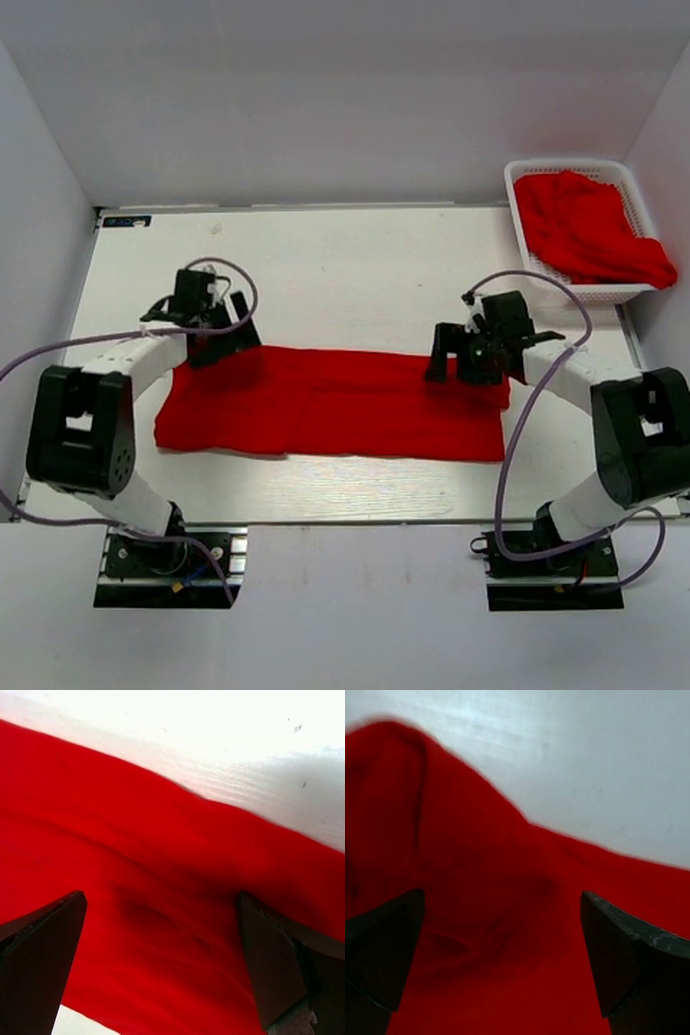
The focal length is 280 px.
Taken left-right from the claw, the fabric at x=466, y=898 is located 2.2 cm to the left.
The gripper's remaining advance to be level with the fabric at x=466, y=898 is 1.2 cm.
